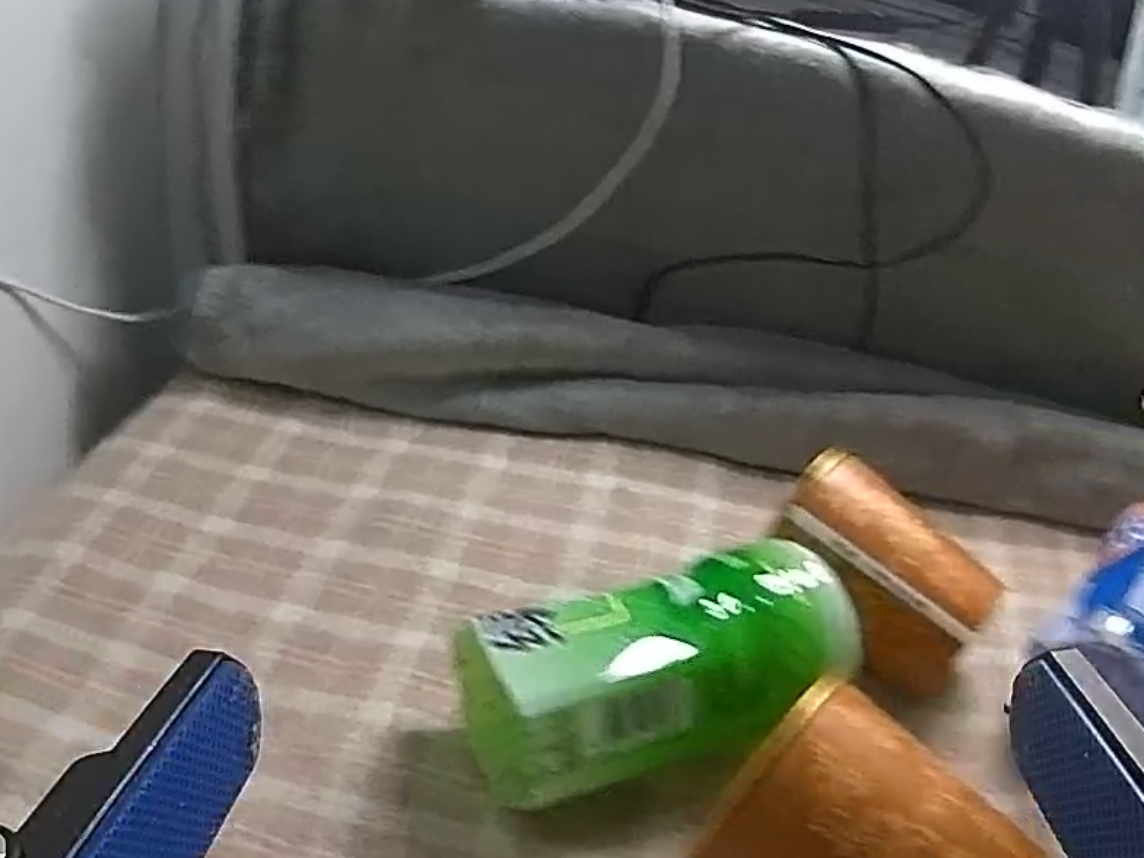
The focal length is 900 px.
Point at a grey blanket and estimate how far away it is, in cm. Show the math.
Position in the image: (479, 358)
Edges: (685, 450), (706, 327)
Apparent size = √((706 − 685)² + (450 − 327)²) = 125 px
Actual size ≈ 6.0 cm
Distance from the camera = focal length × actual size ÷ apparent size = 900 × 6.0 ÷ 125 = 43.2 cm
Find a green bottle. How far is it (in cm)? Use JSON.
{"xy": [584, 693], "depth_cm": 23.2}
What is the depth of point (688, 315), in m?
0.454
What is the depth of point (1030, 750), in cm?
9.8
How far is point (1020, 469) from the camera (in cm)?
42.4
